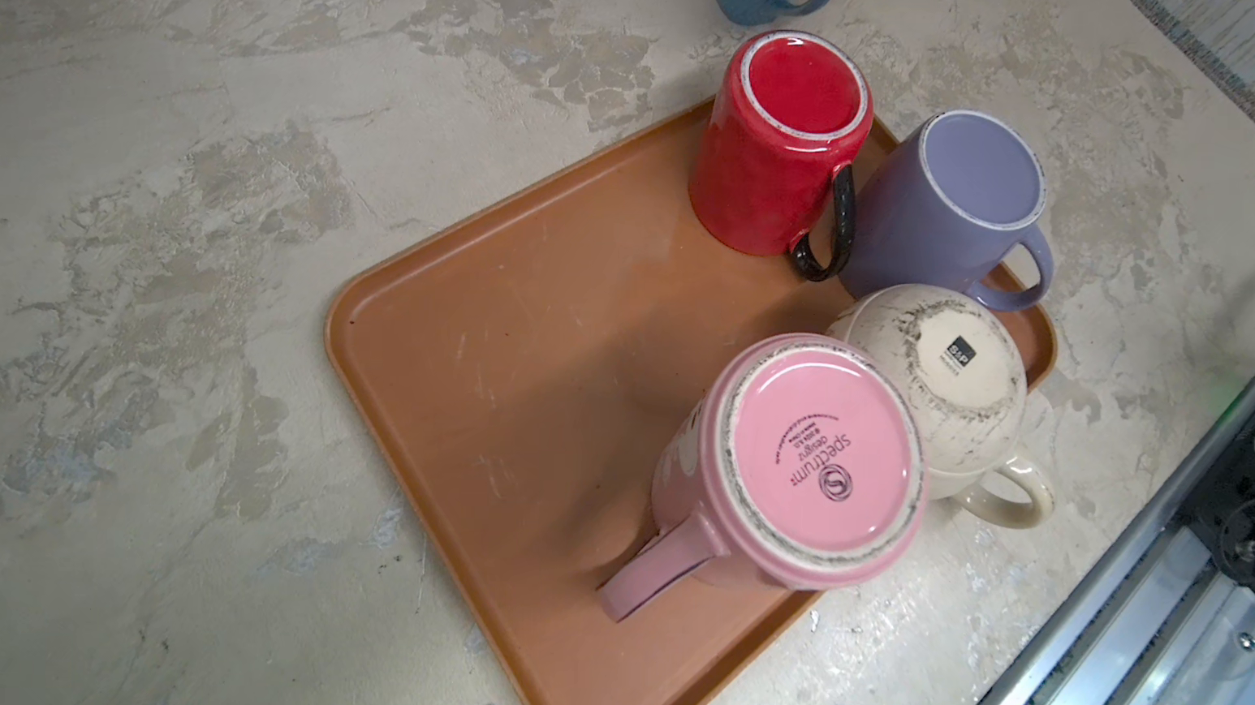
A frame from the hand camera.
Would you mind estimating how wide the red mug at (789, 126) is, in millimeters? 81 mm.
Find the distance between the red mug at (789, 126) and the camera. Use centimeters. 29.1 cm.
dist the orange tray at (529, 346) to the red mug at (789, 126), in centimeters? 18.0 cm.
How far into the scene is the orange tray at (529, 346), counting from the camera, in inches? 12.1 in.
